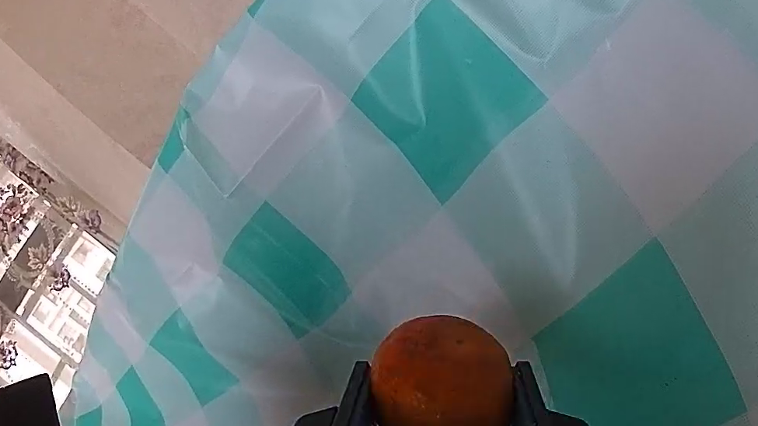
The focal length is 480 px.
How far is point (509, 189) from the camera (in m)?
0.160
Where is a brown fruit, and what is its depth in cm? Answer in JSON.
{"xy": [441, 376], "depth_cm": 10.4}
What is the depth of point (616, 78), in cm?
13.2
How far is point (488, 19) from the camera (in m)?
0.147
